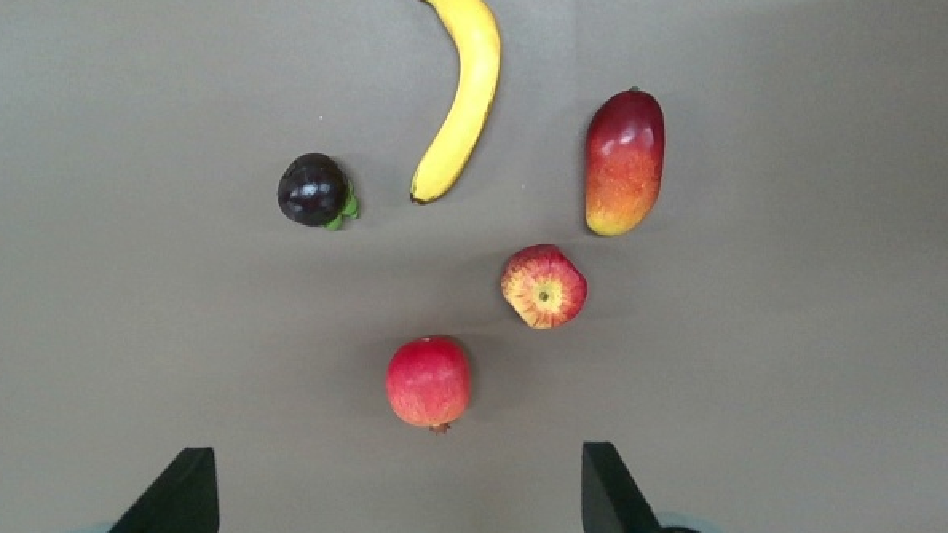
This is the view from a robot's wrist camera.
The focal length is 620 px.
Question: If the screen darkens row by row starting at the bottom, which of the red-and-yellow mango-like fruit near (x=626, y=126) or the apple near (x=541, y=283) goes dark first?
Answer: The apple

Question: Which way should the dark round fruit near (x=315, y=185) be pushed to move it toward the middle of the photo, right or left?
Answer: Right

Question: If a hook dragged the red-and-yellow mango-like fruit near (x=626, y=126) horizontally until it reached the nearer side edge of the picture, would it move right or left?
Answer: Right

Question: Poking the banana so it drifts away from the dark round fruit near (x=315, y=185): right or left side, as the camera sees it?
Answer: Left

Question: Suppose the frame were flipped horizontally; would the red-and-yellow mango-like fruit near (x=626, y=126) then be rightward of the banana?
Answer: No

